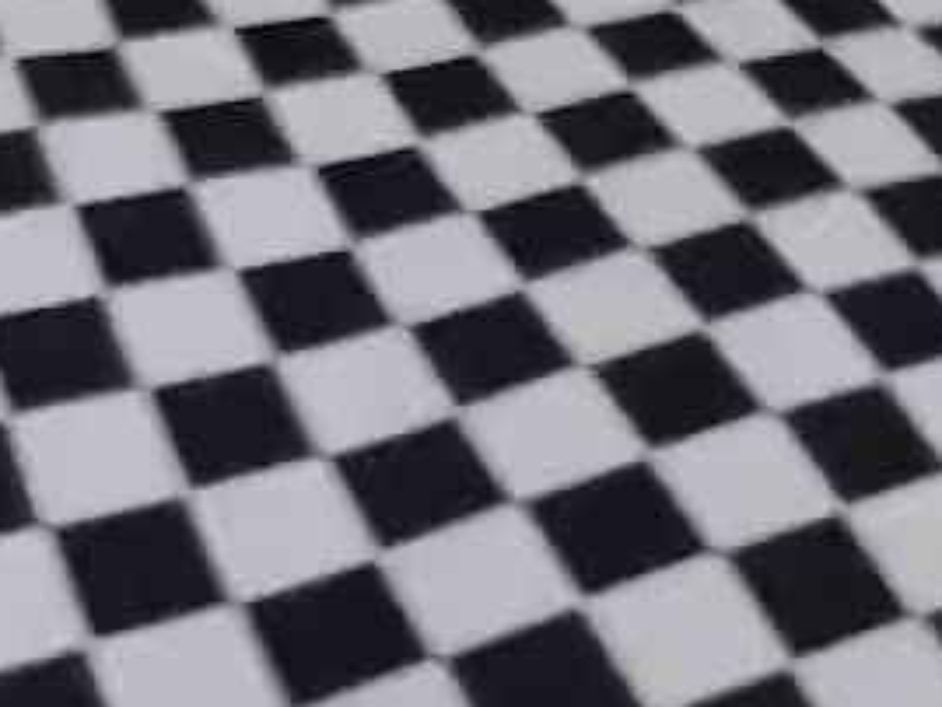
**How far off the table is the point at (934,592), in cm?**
Its height is 0.0 centimetres.

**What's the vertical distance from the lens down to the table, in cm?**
It's 19.8 centimetres up.

